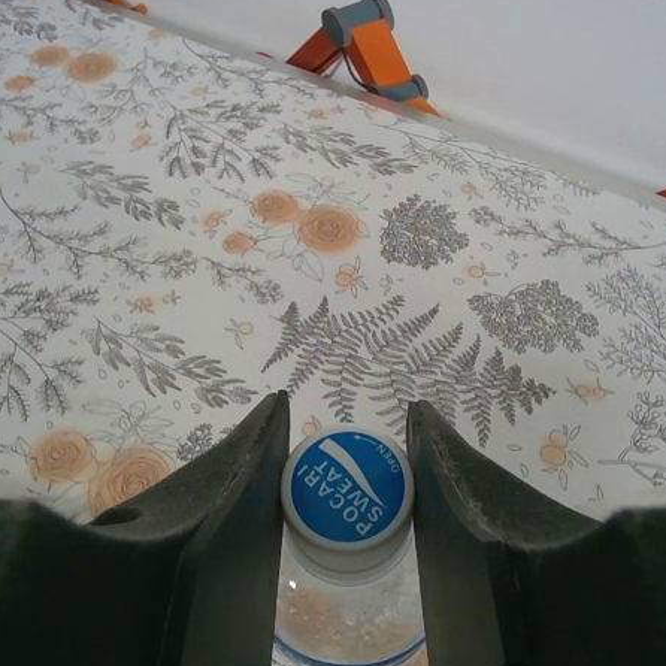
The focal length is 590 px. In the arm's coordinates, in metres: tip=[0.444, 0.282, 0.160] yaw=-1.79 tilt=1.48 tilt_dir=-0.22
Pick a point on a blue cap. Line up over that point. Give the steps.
Blue cap: at (348, 489)
Where the gripper would land: (351, 560)
Offset right in the picture ≈ 0.000 m
Offset up in the picture ≈ -0.025 m (measured parallel to the ground, though from here the point appears above the landing spot)
Picture right, in the arm's axes = (cos(yaw), sin(yaw)) = (cos(-1.79), sin(-1.79)) = (-0.217, -0.976)
Picture up, in the arm's axes = (-sin(yaw), cos(yaw)) = (0.976, -0.217)
Move = offset right × picture right + offset up × picture up = 0.000 × (-0.217, -0.976) + (-0.025) × (0.976, -0.217) = (-0.024, 0.005) m
Target = tip + move = (0.444, 0.282) + (-0.024, 0.005) = (0.420, 0.287) m
Length of the move = √((-0.024)² + 0.005²) = 0.025 m
Lined up before moving (within 0.02 m)? 0.025 ≥ 0.02, so no
